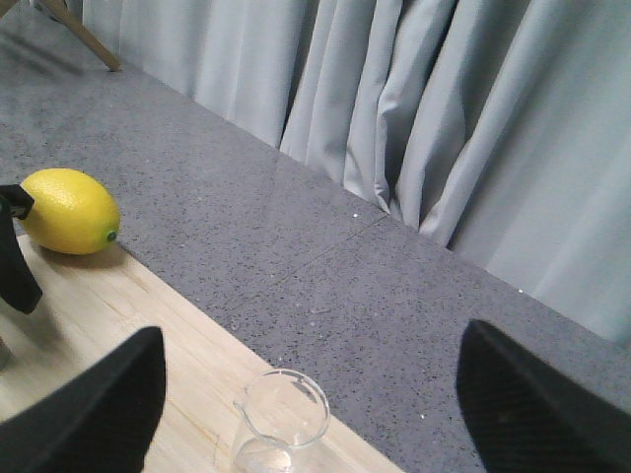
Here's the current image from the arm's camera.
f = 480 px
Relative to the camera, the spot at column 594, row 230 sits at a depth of 50.7 cm.
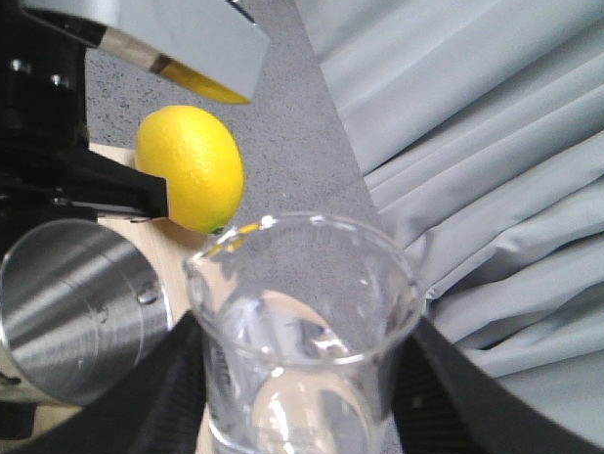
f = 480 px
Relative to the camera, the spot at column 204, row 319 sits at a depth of 10.6 cm.
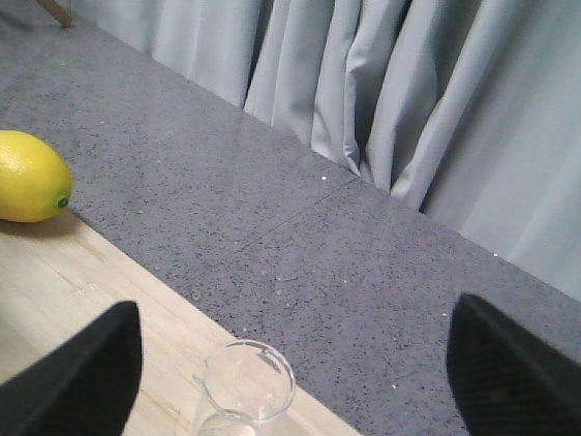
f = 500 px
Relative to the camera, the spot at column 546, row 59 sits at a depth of 50.3 cm.
